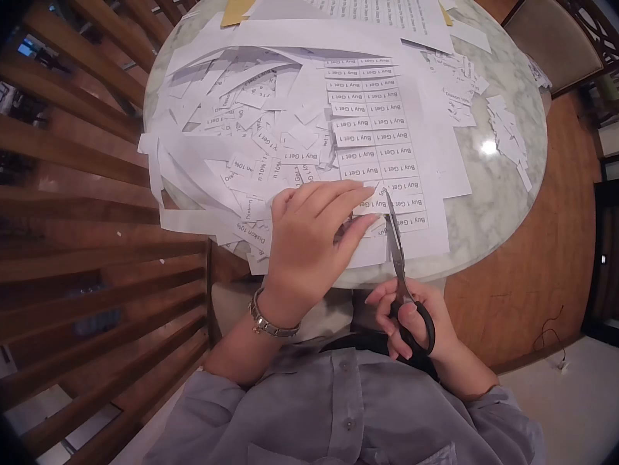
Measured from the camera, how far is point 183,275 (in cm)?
76.4

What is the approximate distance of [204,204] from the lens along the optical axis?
0.245 m

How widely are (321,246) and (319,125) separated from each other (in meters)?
0.140

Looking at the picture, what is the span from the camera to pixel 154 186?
26.2cm

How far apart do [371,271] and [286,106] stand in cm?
19.9

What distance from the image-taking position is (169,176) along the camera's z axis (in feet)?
0.824

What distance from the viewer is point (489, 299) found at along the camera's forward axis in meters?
0.899

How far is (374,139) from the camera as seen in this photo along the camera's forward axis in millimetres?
224

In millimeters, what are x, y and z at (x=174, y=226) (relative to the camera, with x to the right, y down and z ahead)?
(-169, -7, 264)

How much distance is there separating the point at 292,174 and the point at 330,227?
9.5cm

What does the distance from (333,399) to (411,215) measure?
205 millimetres

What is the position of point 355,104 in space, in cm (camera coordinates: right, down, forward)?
(4.7, -13.5, 22.3)

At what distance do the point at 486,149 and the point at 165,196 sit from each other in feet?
1.354

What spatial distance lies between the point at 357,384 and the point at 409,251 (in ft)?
0.498

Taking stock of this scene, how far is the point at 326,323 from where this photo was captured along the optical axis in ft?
1.148

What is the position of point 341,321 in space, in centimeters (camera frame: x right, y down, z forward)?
(5.0, 14.2, 36.1)

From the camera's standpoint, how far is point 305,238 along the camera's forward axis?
167 millimetres

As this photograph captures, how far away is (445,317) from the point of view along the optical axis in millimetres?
183
